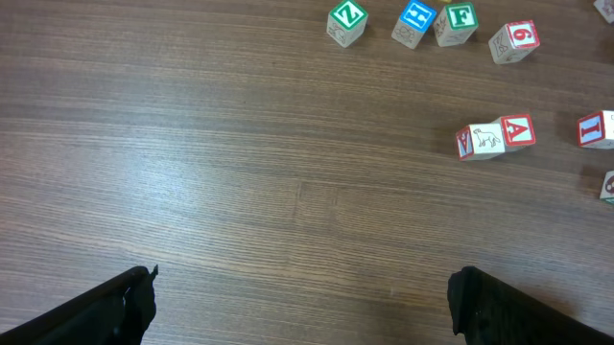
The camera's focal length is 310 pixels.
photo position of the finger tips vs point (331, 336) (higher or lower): Higher
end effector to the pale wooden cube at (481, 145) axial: 20 centimeters
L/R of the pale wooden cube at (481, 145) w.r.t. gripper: Right
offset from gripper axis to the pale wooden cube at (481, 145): 16 centimeters to the right, then 3 centimeters down
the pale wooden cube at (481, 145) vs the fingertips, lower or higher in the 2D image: Higher
